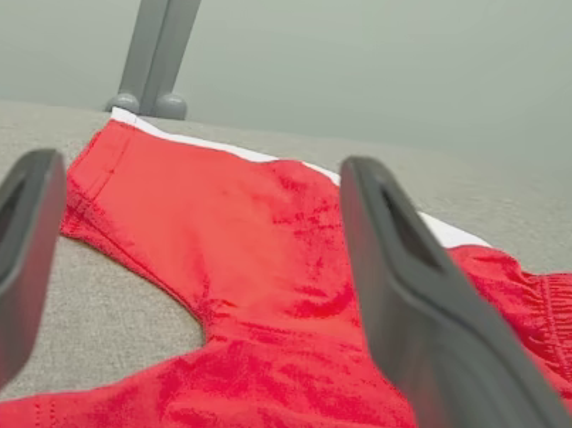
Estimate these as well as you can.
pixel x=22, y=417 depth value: 212 millimeters
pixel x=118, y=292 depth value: 295 millimeters
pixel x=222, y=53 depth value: 778 millimeters
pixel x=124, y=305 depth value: 291 millimeters
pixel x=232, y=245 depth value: 346 millimeters
